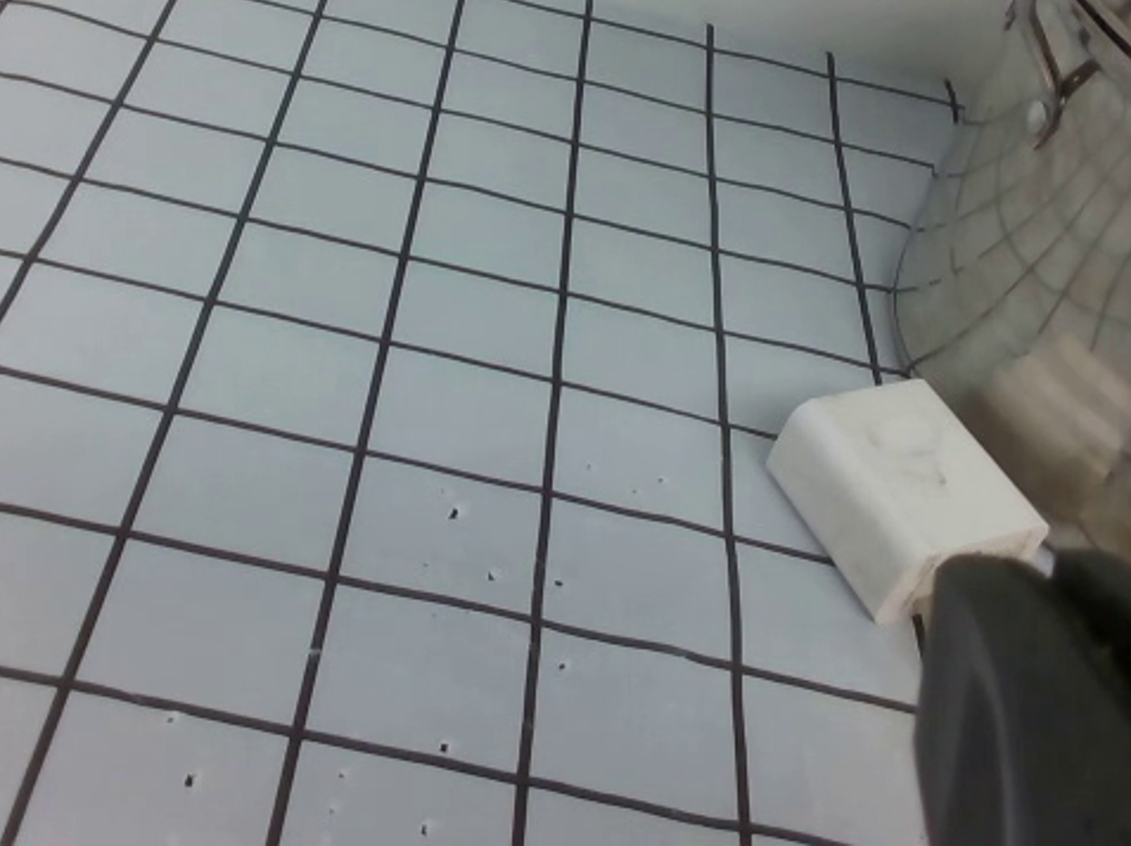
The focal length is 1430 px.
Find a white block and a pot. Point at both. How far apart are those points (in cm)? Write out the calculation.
White block: pixel (880, 468), depth ≈ 35.9 cm
Pot: pixel (1070, 287), depth ≈ 37.4 cm
Offset in the image plane ≈ 7.0 cm
Depth offset = 37.4 − 35.9 = 1.5 cm
Total distance = √(offset in the image plane² + depth offset²) = √(7.0² + 1.5²) = 7.2 cm
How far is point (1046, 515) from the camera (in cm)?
39.9
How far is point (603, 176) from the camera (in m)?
0.481
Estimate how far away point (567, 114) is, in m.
0.507
